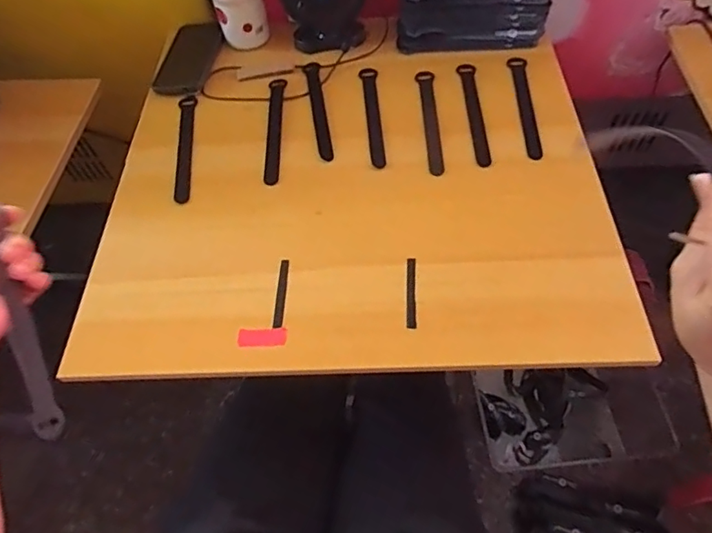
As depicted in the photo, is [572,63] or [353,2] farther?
[572,63]

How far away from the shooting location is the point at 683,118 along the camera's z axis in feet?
3.51

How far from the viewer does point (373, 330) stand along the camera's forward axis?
1.727ft

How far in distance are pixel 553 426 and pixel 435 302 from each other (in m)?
0.60

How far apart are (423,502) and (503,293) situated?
0.759 ft

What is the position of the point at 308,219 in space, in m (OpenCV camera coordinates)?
(-0.056, -0.056, 0.607)

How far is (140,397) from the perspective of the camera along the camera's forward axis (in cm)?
108.5

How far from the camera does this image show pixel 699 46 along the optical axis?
0.78m

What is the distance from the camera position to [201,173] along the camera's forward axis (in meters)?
0.66

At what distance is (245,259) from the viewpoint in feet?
1.91

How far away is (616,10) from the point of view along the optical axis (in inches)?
32.66

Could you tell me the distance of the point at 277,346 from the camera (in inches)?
20.58

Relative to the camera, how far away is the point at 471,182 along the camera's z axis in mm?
621

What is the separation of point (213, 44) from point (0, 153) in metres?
0.38

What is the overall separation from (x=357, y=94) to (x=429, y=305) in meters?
0.35

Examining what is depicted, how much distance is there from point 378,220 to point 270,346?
0.635ft

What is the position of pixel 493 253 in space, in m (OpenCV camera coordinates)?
(0.155, -0.015, 0.575)

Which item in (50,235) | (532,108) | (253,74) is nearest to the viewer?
(532,108)

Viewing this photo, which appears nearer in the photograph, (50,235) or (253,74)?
(253,74)

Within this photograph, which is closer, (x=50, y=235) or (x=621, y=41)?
(x=621, y=41)

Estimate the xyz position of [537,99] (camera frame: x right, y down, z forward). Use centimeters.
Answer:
(24.8, -22.9, 69.9)

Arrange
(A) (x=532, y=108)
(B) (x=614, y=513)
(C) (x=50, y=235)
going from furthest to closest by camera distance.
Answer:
1. (C) (x=50, y=235)
2. (B) (x=614, y=513)
3. (A) (x=532, y=108)

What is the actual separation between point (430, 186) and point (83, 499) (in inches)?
36.10
